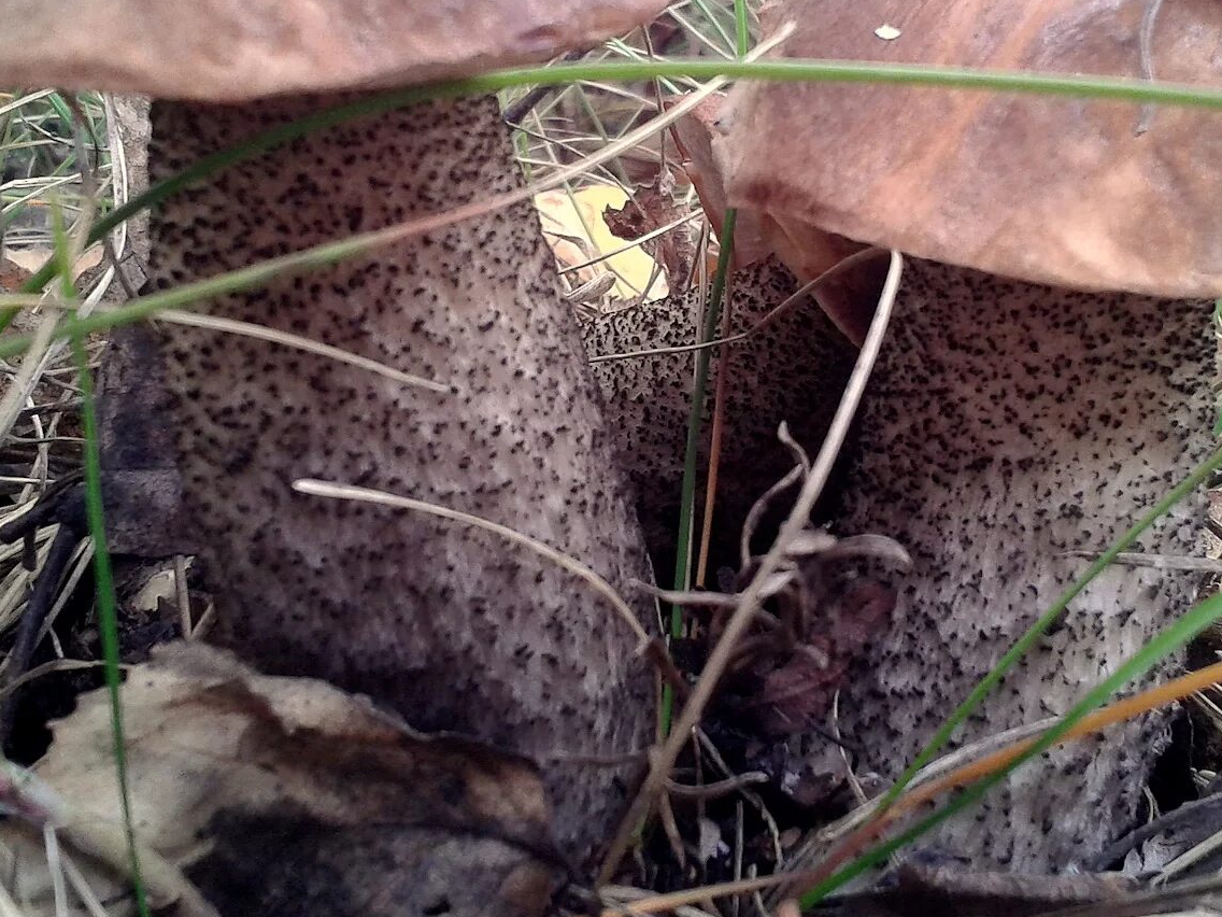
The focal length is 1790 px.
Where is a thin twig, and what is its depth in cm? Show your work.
Location: (764, 580)
Endpoints: (602, 885), (900, 258)
Size in pixels = √((900 - 602)² + (885 - 258)²) = 694 px
Actual size ≈ 7.4 cm
Depth = focal length · actual size / size in pixels = 1790 · 7.4 / 694 = 19.1 cm
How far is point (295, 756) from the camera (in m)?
0.20
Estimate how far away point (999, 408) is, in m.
0.23
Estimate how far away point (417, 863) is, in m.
0.20
